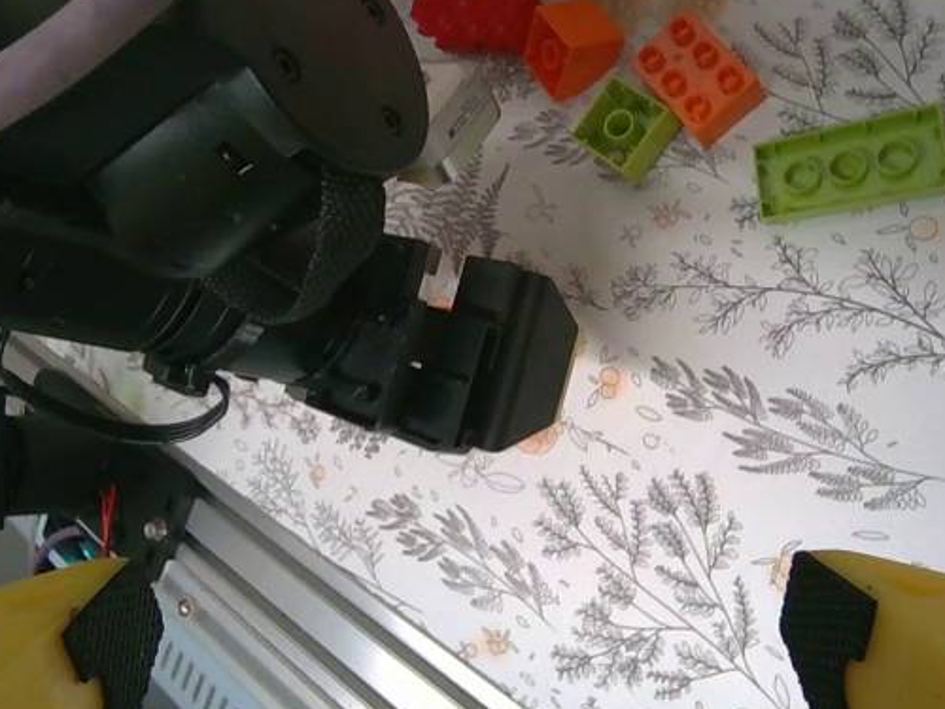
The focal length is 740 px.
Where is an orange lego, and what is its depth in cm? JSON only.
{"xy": [707, 86], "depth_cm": 29.8}
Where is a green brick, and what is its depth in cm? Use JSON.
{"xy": [887, 157], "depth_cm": 26.6}
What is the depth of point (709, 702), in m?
0.28
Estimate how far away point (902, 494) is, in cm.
25.5
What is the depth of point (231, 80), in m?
0.12
